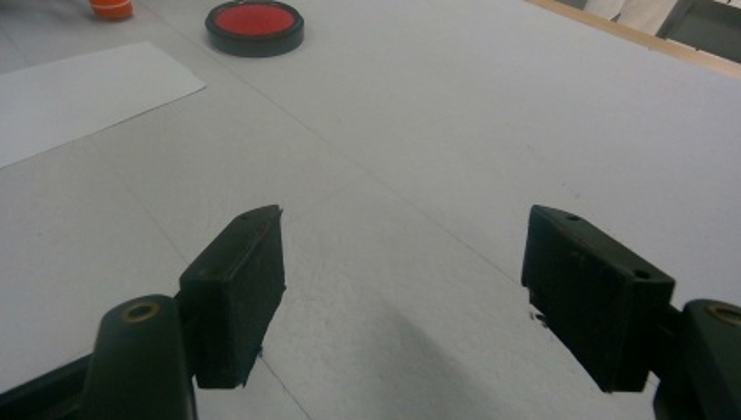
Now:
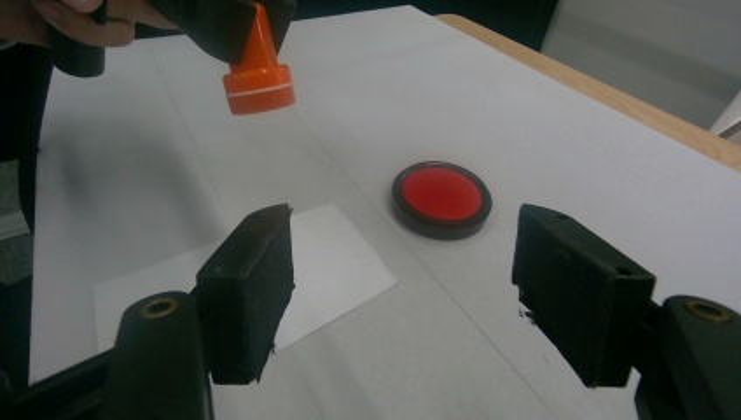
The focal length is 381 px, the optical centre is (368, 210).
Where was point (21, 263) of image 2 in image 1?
out of view
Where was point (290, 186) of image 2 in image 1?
[98, 30]
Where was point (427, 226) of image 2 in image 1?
[236, 42]
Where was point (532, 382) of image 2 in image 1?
[324, 135]
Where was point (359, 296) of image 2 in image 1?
[165, 99]
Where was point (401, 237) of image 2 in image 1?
[214, 58]
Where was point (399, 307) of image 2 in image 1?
[205, 102]
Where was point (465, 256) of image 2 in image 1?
[277, 65]
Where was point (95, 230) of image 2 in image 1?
out of view
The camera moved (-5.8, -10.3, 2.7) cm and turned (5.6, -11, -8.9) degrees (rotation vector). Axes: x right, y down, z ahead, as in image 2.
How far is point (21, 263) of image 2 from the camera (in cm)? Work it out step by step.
Same point in image 1: out of view, so can't triangulate
Estimated depth ≈ 75.1 cm
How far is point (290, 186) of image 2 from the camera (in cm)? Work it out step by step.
Same point in image 1: (98, 30)
Lens distortion: small
With the camera's turn undone = (98, 30) rotated by (-5.6, 11, 8.9) degrees = (227, 60)
Shift in y = 60 - 186 = -126 px
Pixels from centre = 60 - 210 = -150 px
Depth = (focal length × move down - pixels from centre × move ahead) / shift = (381 × (-10.3) - (-150) × 2.7) / (-126) = (-3924.3 - (-405)) / (-126) = -3519.3 / (-126) = 27.9 cm
